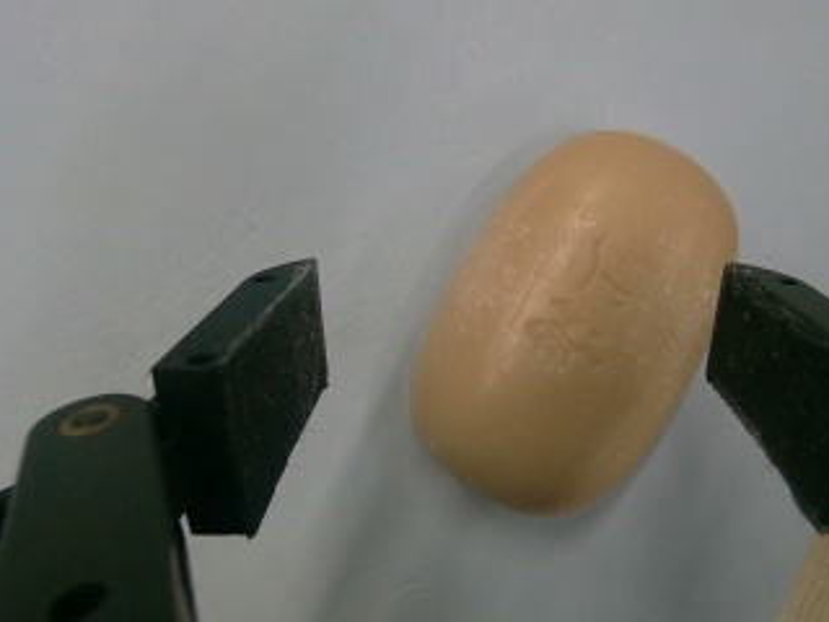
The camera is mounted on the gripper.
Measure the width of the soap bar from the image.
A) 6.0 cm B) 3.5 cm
A) 6.0 cm
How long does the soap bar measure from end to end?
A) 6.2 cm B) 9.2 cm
B) 9.2 cm
